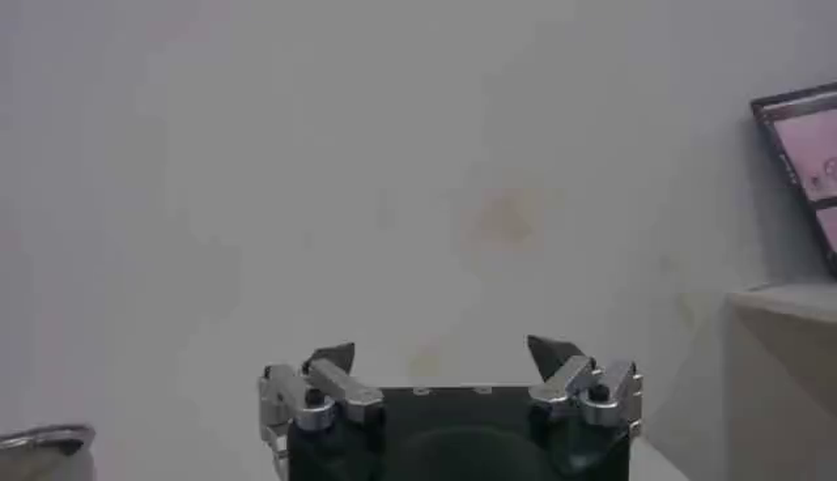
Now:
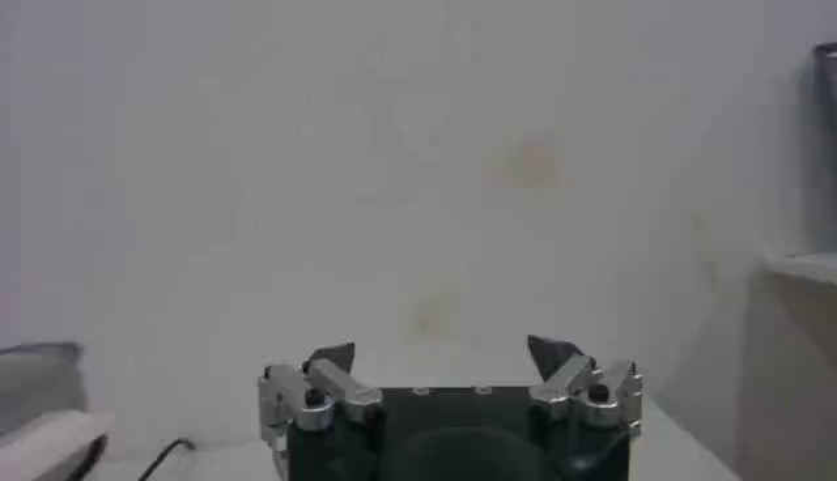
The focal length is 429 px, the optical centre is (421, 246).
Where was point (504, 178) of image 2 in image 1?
[481, 235]
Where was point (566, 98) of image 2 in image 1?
[533, 159]
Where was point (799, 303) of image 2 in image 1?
[768, 337]
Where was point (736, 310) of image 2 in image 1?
[711, 347]
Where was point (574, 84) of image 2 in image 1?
[539, 146]
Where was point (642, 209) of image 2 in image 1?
[612, 257]
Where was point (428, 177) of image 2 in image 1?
[409, 238]
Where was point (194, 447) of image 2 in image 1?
out of view
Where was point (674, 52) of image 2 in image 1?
[626, 114]
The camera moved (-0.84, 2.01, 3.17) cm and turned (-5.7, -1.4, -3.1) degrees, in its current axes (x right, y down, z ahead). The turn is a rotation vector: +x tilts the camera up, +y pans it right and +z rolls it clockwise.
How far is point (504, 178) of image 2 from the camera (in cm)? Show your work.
In image 1: (481, 235)
Lens distortion: small
Corrected for the turn = (481, 235) rotated by (5.7, 1.4, 3.1) degrees = (494, 196)
Parallax in y = 196 - 178 = 18 px
Pixels from centre = 196 - 246 = -50 px
Depth = (focal length * move down - pixels from centre * move ahead) / parallax = (429 * 2.01 - (-50) * 3.17) / 18 = (862.29 - (-158.5)) / 18 = 1020.79 / 18 = 56.7 cm
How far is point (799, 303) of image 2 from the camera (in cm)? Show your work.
In image 1: (768, 337)
Lens distortion: small
Corrected for the turn = (768, 337) rotated by (5.7, 1.4, 3.1) degrees = (775, 313)
Parallax in x = 775 - 799 = -24 px
Pixels from centre = 775 - 421 = 354 px
Depth = (focal length * move right - pixels from centre * move ahead) / parallax = (429 * (-0.84) - 354 * 3.17) / (-24) = (-360.36 - 1122.18) / (-24) = -1482.54 / (-24) = 61.8 cm
